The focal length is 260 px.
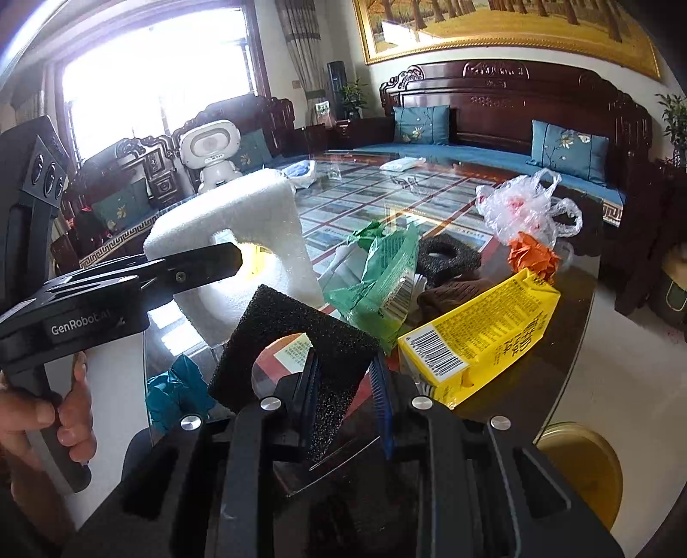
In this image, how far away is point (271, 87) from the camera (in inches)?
73.95

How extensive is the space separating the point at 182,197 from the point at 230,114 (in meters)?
0.90

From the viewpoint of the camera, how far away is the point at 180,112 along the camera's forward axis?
5.296 ft

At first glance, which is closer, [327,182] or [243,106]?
[327,182]

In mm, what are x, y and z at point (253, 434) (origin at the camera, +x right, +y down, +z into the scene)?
(-24, 40, 62)

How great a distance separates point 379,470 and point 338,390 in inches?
2.67

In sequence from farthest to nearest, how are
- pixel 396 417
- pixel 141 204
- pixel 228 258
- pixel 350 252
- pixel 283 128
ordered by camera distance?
pixel 283 128 → pixel 141 204 → pixel 350 252 → pixel 228 258 → pixel 396 417

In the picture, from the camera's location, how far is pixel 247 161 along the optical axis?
1.86 meters

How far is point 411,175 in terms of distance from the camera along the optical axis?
0.63 m

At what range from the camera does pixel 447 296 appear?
8.39 inches

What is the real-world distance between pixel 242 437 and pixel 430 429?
2.07 inches

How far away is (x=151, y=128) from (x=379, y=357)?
2.59 meters

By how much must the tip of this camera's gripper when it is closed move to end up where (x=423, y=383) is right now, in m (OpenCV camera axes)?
(0.043, 0.015, 0.003)

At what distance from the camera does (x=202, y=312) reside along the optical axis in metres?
0.13

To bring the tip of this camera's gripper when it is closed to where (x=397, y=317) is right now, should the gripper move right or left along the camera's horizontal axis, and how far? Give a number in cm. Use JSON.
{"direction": "right", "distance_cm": 3.9}

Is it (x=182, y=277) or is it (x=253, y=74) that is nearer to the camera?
(x=182, y=277)

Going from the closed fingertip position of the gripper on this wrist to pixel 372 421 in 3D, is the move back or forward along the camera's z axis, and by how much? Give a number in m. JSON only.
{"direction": "forward", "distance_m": 0.026}

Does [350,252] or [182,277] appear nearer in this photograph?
[182,277]

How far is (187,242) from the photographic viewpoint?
11.2 cm

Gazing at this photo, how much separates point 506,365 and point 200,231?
0.678 ft

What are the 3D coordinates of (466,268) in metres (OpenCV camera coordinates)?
(0.128, -0.020, 0.250)

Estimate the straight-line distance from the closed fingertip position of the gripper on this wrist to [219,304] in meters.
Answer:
0.08

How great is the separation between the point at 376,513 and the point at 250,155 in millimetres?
2266

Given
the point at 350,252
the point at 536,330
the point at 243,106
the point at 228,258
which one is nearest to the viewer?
the point at 228,258

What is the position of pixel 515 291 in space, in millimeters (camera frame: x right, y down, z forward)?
(115, 2, 148)

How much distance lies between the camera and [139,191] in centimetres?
147.1

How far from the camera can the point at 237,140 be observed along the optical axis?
90.4cm
